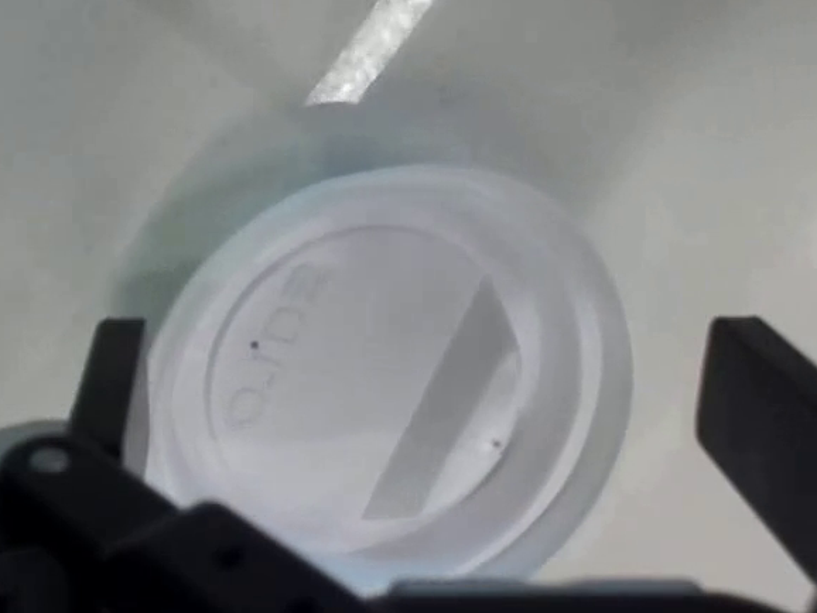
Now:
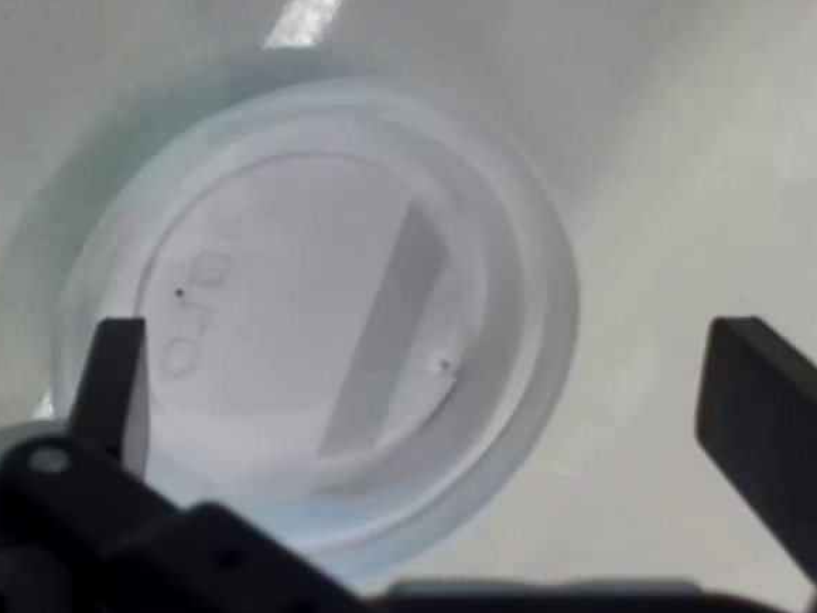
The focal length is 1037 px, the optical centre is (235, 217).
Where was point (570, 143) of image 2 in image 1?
[636, 234]
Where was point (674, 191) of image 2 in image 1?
[731, 286]
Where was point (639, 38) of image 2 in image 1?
[711, 138]
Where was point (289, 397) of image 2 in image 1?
[344, 461]
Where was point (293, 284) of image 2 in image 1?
[359, 352]
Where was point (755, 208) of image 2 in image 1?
[805, 308]
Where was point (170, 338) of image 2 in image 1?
[238, 388]
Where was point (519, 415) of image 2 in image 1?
[562, 494]
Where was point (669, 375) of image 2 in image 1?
hidden
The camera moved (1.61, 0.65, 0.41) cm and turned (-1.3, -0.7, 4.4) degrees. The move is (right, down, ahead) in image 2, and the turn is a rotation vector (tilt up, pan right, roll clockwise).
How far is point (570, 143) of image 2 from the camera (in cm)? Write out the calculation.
In image 1: (636, 234)
Lens distortion: small
Corrected for the turn = (636, 234) rotated by (1.3, 0.7, -4.4) degrees = (650, 179)
Parallax in x = 650 - 570 = 80 px
Pixels from centre = 650 - 235 = 415 px
Depth = (focal length * move right - pixels from centre * move ahead) / parallax = (1037 * 1.61 - 415 * 0.41) / 80 = (1669.57 - 170.15) / 80 = 1499.42 / 80 = 18.7 cm
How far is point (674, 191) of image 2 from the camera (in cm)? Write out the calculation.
In image 1: (731, 286)
Lens distortion: small
Corrected for the turn = (731, 286) rotated by (1.3, 0.7, -4.4) degrees = (749, 224)
Parallax in x = 749 - 674 = 75 px
Pixels from centre = 749 - 235 = 514 px
Depth = (focal length * move right - pixels from centre * move ahead) / parallax = (1037 * 1.61 - 514 * 0.41) / 75 = (1669.57 - 210.74) / 75 = 1458.83 / 75 = 19.5 cm
